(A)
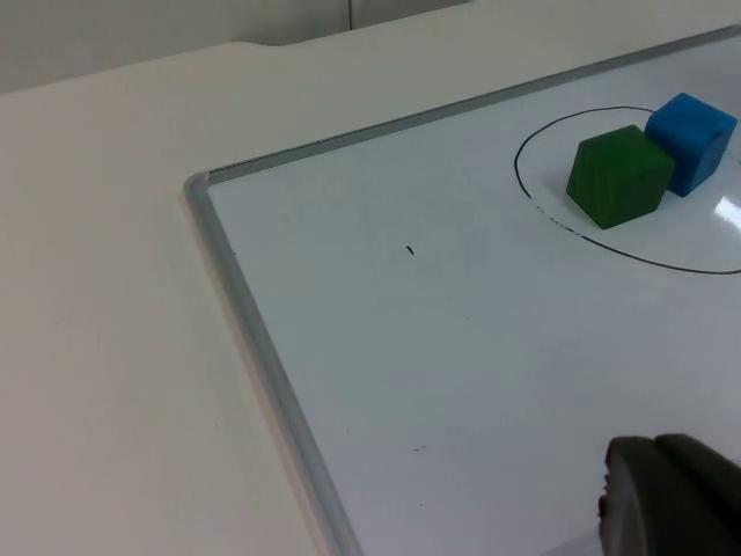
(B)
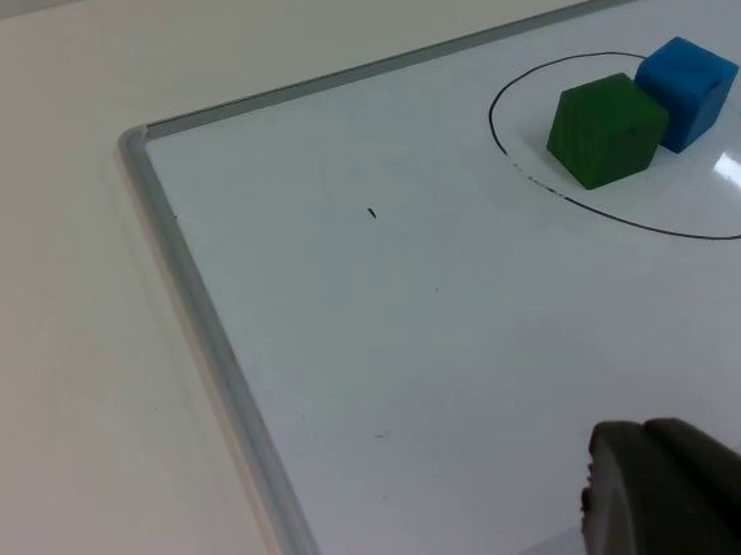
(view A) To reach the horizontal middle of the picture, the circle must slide left.
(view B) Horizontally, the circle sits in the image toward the right.
